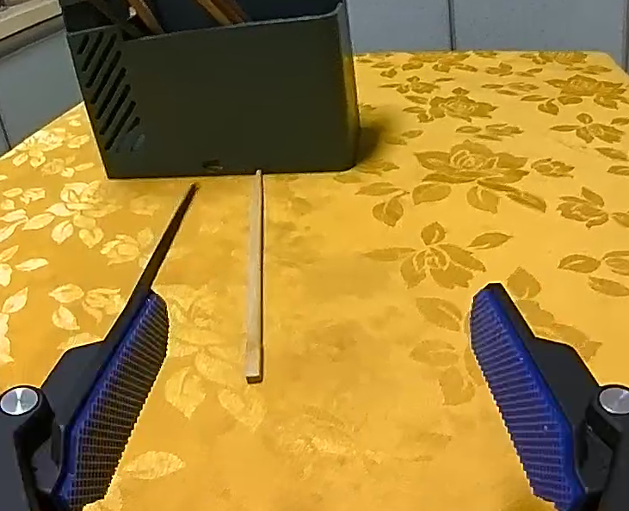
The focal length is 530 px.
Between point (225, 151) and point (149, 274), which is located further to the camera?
point (225, 151)

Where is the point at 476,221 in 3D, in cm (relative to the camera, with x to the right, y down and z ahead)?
(9.5, -1.8, 30.4)

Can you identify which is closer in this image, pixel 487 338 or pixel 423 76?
pixel 487 338

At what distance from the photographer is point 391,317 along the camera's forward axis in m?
0.251

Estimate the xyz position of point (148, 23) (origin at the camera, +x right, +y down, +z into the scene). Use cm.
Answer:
(-12.0, -16.2, 34.0)

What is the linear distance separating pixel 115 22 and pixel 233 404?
27.4cm

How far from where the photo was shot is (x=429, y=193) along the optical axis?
1.111ft

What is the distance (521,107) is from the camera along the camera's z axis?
0.429m

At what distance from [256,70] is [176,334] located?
0.184 m

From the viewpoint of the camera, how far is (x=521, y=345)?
3.78 inches

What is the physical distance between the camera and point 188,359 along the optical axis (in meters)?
0.245

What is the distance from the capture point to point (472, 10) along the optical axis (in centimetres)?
94.6

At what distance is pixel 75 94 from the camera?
1072 mm

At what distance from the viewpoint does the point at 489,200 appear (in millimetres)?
320

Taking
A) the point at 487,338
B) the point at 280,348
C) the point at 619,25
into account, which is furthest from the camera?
the point at 619,25

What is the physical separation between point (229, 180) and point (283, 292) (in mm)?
143

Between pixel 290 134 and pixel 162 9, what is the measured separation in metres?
0.141
